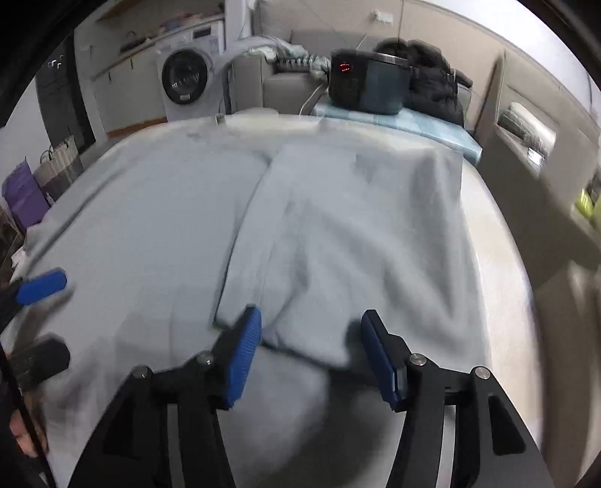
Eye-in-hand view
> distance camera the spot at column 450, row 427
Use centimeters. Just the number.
8
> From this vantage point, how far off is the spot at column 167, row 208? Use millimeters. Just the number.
173
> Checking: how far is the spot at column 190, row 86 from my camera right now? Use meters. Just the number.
1.18
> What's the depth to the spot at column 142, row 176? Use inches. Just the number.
8
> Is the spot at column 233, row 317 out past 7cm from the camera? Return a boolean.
True
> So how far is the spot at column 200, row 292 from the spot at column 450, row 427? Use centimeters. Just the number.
17
